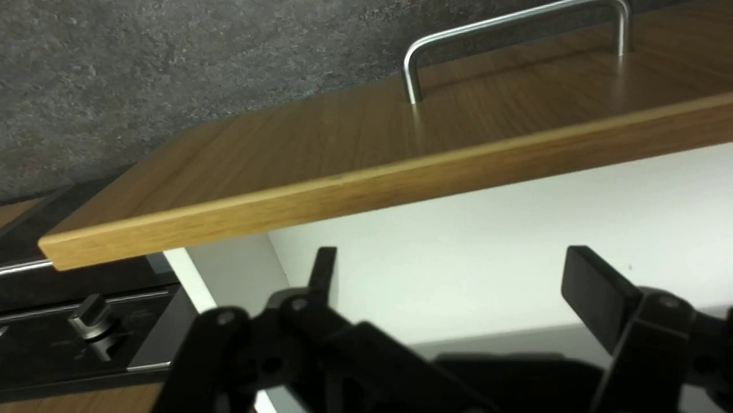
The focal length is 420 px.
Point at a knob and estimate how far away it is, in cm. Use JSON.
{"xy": [93, 319], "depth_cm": 43.8}
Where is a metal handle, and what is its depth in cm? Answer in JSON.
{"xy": [408, 63], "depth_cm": 21.4}
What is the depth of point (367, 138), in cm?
19.4
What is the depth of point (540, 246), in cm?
32.8
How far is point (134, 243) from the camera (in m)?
0.186
